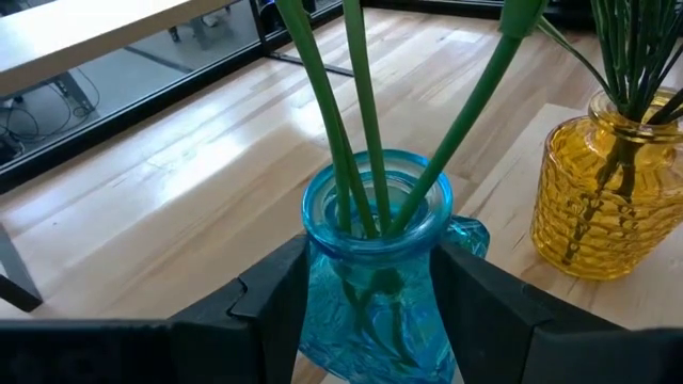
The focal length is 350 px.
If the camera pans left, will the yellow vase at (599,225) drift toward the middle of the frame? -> No.
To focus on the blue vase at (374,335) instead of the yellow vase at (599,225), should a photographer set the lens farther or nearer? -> Nearer.
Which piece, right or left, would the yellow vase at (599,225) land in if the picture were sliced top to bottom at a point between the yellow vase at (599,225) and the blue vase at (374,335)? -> Right.
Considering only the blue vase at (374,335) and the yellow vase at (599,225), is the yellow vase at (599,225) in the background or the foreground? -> The background.
